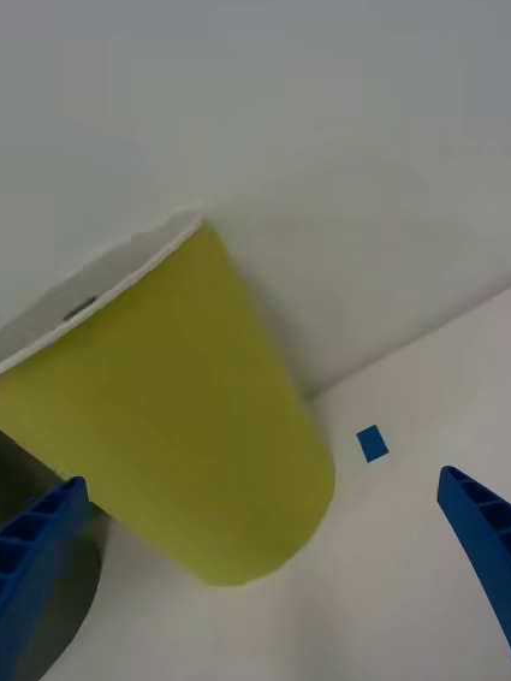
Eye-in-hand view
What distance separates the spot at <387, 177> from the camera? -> 40.2cm
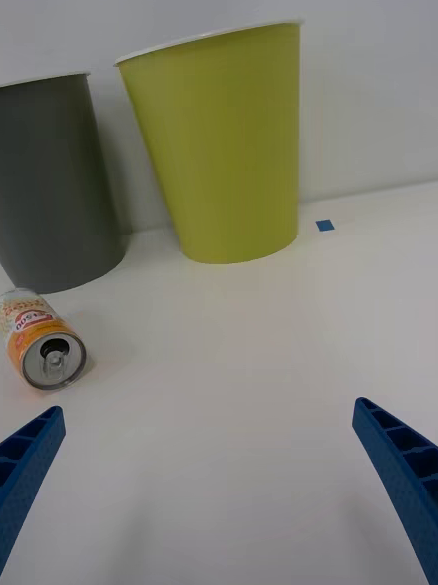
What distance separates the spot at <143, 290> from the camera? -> 45.0cm
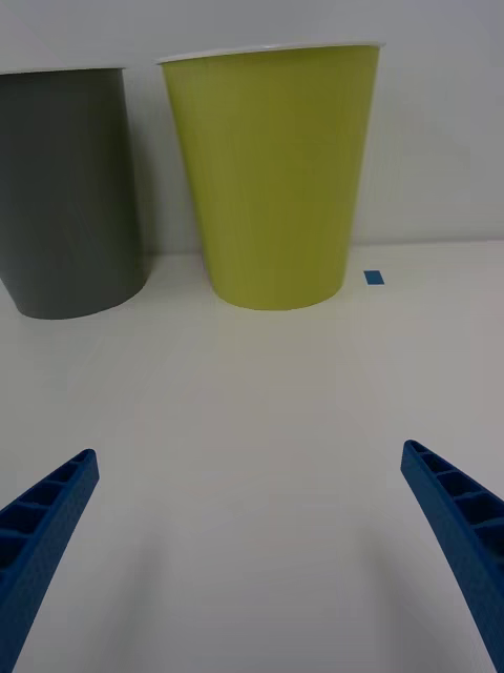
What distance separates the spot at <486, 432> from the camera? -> 27.7cm
